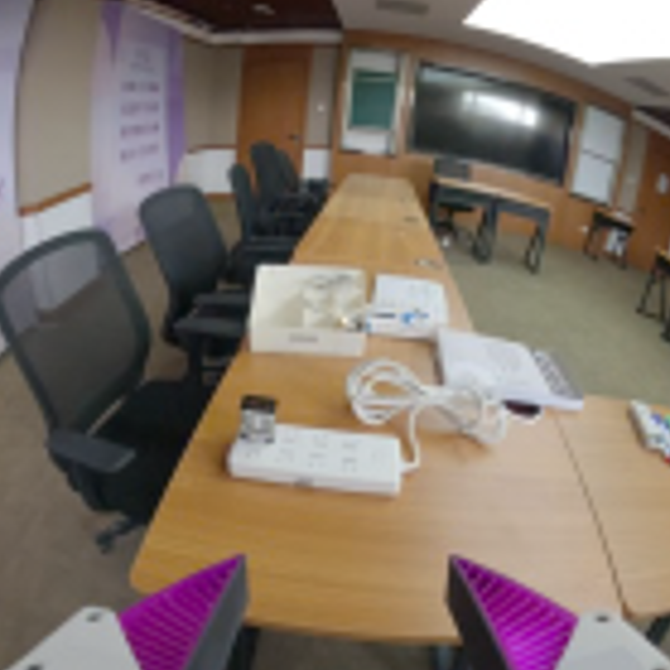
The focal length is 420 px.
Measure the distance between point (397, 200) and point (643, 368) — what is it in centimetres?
216.6

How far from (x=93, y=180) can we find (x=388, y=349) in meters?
3.112

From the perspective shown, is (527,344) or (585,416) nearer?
(585,416)

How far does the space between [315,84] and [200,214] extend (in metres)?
4.562

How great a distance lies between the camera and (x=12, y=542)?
3.261 ft

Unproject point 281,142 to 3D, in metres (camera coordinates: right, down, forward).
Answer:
(-0.751, -2.740, 5.464)

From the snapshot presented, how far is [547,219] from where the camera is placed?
368.5 cm

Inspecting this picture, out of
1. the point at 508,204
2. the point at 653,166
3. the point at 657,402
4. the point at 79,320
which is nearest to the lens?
the point at 79,320

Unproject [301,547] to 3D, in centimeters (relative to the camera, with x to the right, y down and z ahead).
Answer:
(-3.9, 23.1, 42.2)

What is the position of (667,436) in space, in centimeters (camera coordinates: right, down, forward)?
(64.7, 16.7, 61.1)

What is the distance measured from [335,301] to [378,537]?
480mm

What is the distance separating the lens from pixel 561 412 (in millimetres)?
688

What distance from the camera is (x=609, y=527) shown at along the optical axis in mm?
451

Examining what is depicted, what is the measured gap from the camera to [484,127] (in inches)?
196.17

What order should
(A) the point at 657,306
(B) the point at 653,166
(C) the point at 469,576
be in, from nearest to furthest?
(C) the point at 469,576 → (A) the point at 657,306 → (B) the point at 653,166

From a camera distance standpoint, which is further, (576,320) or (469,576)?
(576,320)

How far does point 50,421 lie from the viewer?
2.554 feet

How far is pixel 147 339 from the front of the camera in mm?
1174

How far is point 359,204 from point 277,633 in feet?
6.230

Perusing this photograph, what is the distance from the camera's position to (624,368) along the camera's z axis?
2.472m

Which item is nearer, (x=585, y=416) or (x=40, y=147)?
(x=585, y=416)

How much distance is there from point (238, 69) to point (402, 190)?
157.62 inches

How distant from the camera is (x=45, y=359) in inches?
31.15
